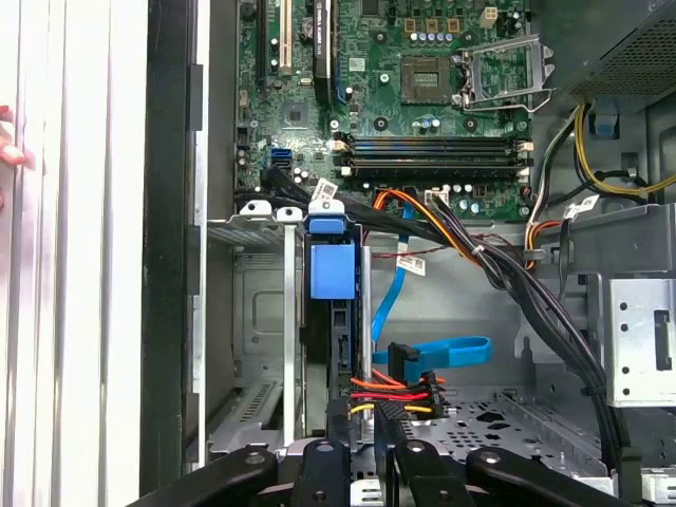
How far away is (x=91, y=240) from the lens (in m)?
0.36

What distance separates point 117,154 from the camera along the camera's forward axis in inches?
14.47

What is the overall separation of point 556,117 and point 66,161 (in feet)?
1.42

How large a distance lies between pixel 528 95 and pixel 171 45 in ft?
0.91

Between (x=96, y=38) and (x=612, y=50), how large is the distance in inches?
16.20

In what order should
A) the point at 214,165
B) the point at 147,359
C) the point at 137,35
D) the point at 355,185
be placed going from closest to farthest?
the point at 147,359 → the point at 214,165 → the point at 355,185 → the point at 137,35

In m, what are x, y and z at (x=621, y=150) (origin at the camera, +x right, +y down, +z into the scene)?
(0.250, -0.096, 0.362)

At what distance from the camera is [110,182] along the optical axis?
36.6 cm

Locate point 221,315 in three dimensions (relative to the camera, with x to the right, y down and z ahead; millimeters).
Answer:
(-85, 41, 310)

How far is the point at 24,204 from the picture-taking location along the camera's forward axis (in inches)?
14.37

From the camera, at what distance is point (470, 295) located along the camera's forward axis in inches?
14.33

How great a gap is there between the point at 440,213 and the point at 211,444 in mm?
211

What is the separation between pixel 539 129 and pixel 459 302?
6.54 inches

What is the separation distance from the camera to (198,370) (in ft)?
0.63

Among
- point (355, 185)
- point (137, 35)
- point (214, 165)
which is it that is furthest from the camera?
point (137, 35)

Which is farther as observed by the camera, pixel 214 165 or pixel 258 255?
pixel 258 255

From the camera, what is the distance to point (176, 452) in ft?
0.60

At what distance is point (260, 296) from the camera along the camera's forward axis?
1.170 ft

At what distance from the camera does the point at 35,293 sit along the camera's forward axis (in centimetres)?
36.1

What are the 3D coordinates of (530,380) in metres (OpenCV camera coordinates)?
(0.167, 0.104, 0.356)

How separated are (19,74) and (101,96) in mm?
77

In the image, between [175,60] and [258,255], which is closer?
[175,60]

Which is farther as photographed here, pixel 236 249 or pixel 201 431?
pixel 236 249
